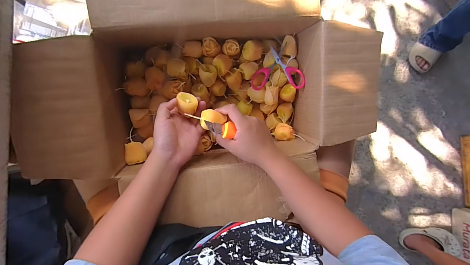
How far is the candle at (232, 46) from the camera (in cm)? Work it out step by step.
Opposite edges: (221, 47), (240, 47)
True size ≈ 4.0 cm
Size in pixels = 240 - 221 = 19 px
Focal length ≈ 220 px
Distance from the camera = focal length * true size / size in pixels = 220 * 4.0 / 19 = 46.3 cm
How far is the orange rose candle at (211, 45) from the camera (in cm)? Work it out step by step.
Opposite edges: (211, 37), (211, 57)
True size ≈ 4.1 cm
Size in pixels = 57 - 37 = 20 px
Distance from the camera = focal length * true size / size in pixels = 220 * 4.1 / 20 = 45.1 cm
